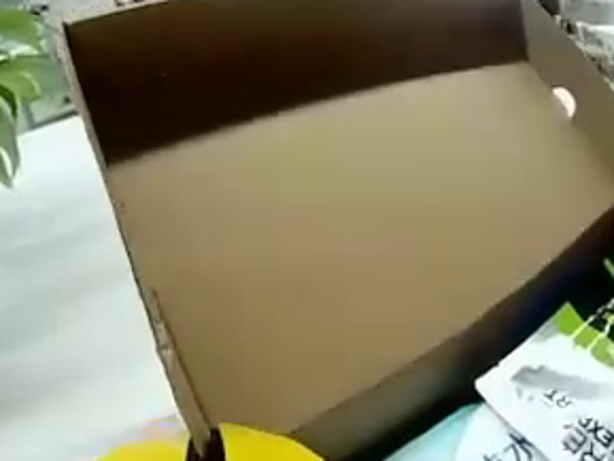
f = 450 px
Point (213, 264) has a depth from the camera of 15.8 centimeters.
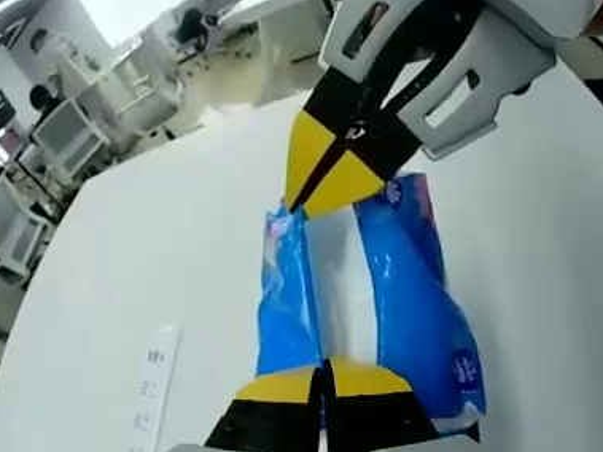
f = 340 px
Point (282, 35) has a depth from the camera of 196.4 centimeters.
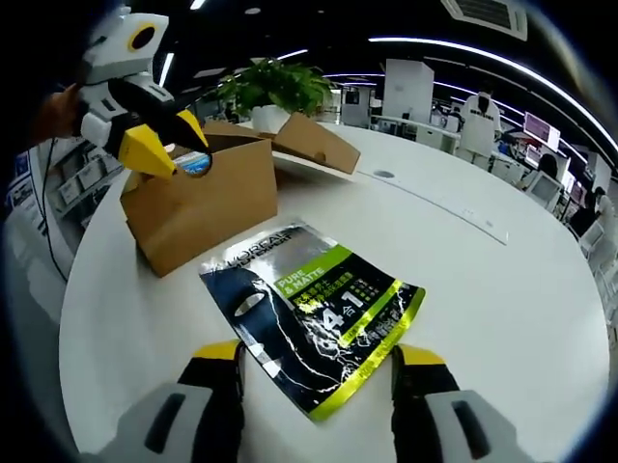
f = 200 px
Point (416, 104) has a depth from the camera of 370.1 centimeters.
